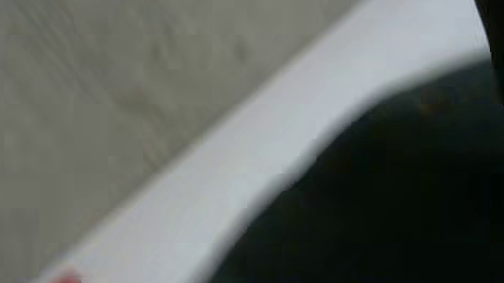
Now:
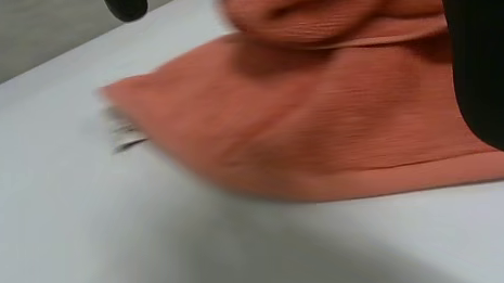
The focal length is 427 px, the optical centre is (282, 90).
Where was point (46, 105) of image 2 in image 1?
[241, 186]
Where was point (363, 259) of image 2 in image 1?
out of view
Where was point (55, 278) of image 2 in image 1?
out of view
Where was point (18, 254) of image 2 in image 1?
out of view
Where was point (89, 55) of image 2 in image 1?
[257, 119]
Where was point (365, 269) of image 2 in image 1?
out of view
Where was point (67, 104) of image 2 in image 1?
[265, 183]
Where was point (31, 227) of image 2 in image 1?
out of view
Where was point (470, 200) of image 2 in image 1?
out of view
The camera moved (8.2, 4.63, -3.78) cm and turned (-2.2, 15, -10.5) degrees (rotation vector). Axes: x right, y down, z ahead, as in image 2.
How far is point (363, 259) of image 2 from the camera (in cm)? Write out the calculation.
Same point in image 1: out of view, so can't triangulate
Depth: about 21.3 cm
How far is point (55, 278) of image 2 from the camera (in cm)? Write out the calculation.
Same point in image 1: out of view, so can't triangulate
Depth: about 22.2 cm
